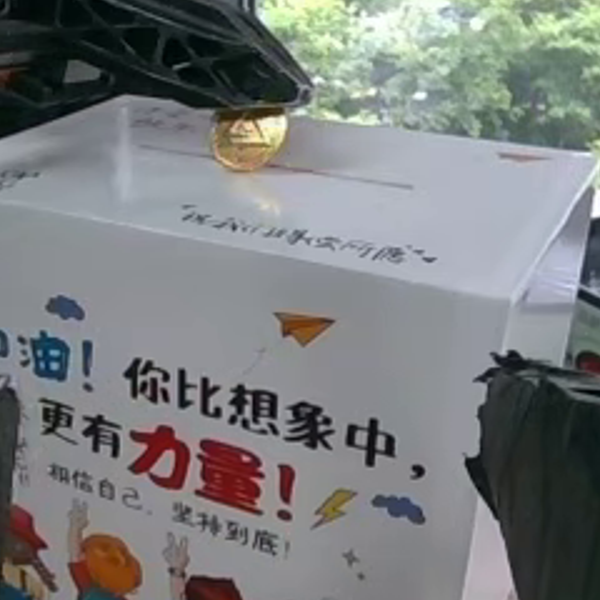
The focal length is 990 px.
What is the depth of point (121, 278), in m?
0.244
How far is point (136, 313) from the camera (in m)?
0.244
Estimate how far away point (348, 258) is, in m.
0.214
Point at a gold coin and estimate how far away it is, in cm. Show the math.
Position in the image: (246, 138)
Edges: (211, 141), (283, 141)
Size in the image = 283 − 211 = 72 px
Actual size ≈ 2.0 cm
Distance = focal length × actual size ÷ size in the image = 990 × 2.0 ÷ 72 = 27.5 cm
